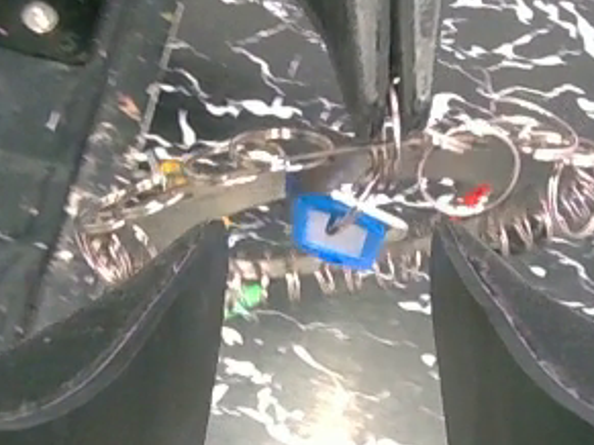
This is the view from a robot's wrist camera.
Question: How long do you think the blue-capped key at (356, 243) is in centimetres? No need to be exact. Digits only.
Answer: 2

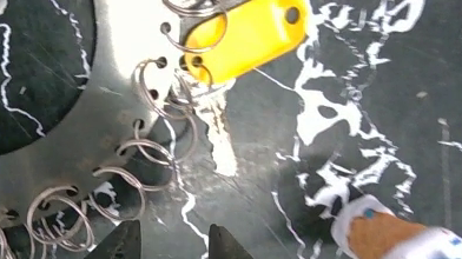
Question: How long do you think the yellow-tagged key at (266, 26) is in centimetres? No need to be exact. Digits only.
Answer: 5

